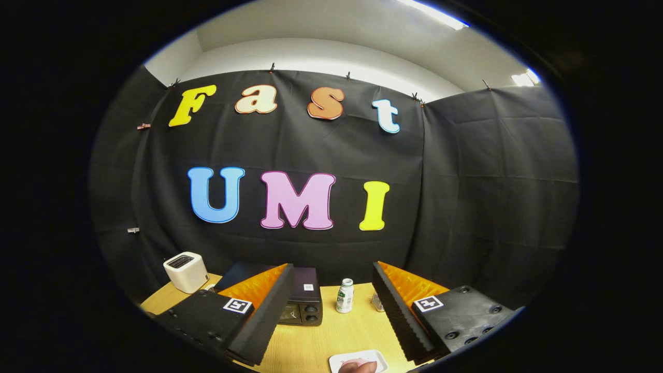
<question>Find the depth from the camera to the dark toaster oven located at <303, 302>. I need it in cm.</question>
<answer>37.0 cm</answer>
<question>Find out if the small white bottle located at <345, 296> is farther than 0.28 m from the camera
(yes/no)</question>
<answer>yes</answer>
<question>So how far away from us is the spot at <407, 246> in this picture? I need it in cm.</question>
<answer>98.9 cm</answer>
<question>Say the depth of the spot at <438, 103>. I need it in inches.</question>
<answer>38.0 in</answer>
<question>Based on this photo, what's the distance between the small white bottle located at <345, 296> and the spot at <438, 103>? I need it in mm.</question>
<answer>1521 mm</answer>
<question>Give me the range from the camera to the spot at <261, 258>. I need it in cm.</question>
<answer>74.5 cm</answer>
